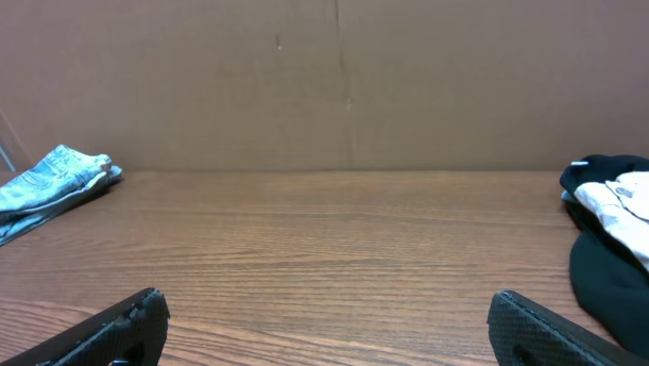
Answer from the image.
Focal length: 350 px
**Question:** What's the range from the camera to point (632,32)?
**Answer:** 46 centimetres

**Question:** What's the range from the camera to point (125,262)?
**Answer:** 46 centimetres

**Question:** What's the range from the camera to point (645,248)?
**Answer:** 31 centimetres

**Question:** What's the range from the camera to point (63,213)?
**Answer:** 61 centimetres

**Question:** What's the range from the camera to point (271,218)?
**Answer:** 52 centimetres

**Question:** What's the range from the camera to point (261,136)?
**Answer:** 66 centimetres

